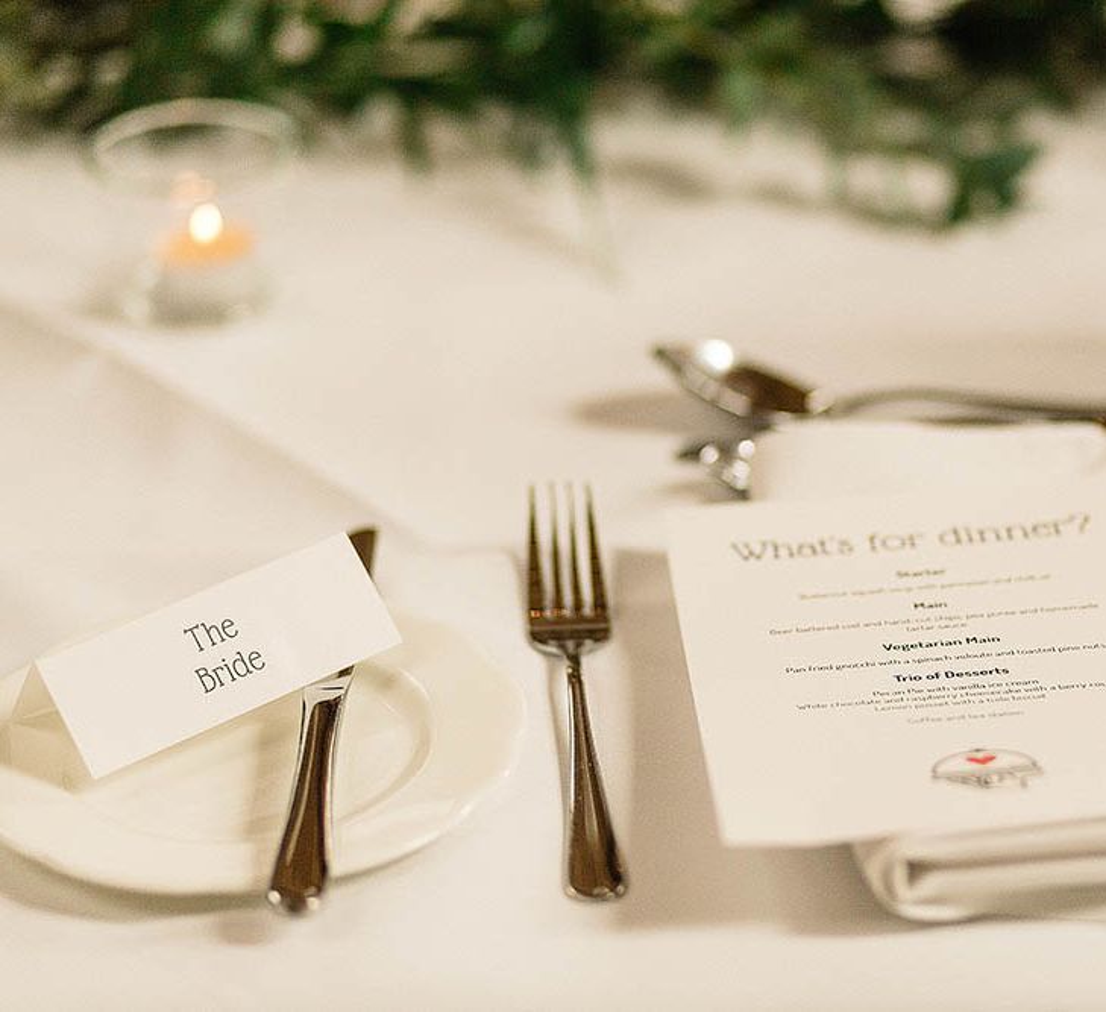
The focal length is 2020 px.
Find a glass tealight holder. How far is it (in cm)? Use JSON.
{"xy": [194, 204], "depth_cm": 93.4}
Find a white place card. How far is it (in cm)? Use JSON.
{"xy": [213, 656], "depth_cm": 62.0}
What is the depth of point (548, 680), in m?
0.685
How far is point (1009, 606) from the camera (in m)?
0.667
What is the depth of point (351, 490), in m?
0.804
